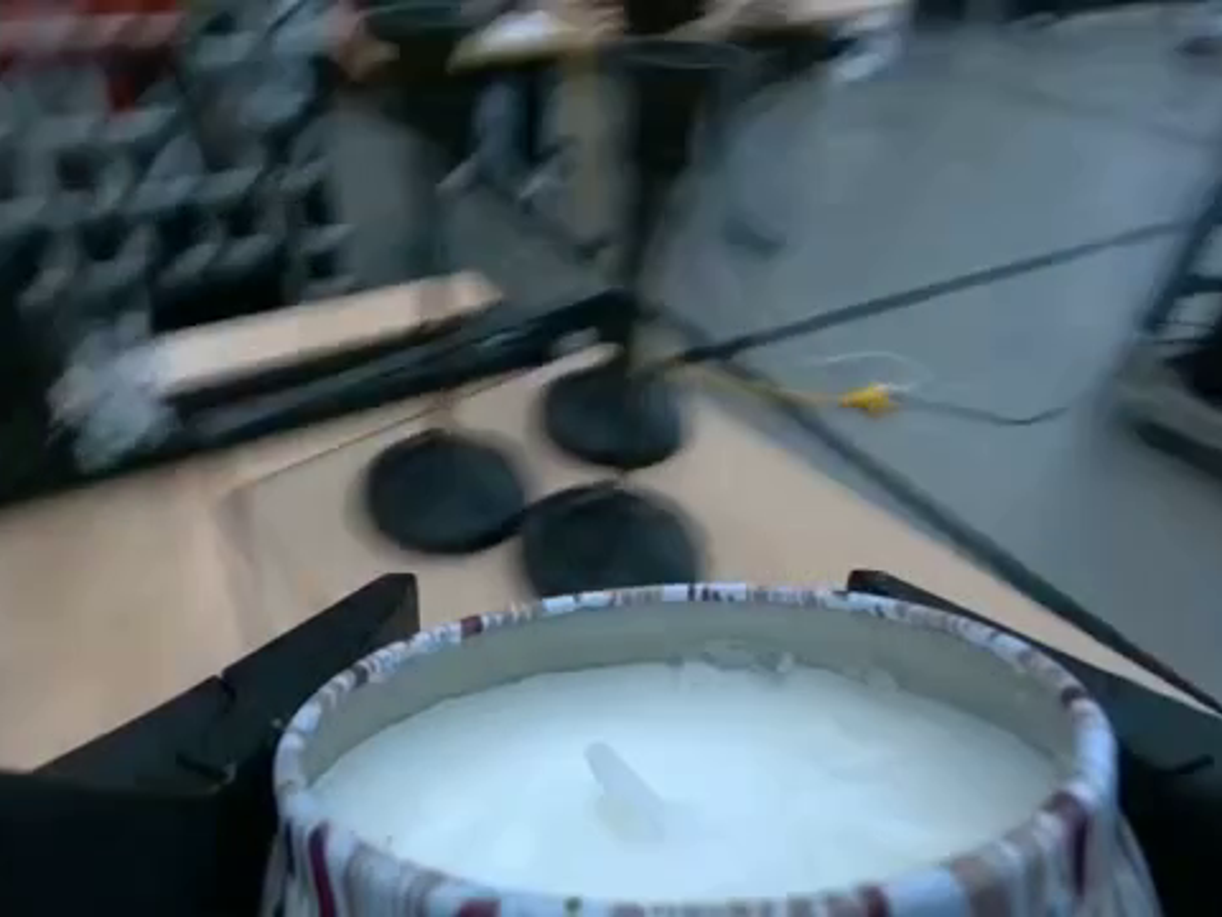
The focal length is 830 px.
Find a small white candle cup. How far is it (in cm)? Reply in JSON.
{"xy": [754, 620], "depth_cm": 8.8}
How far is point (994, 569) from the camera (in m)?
1.723
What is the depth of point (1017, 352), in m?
2.454
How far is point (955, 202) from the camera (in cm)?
340.7
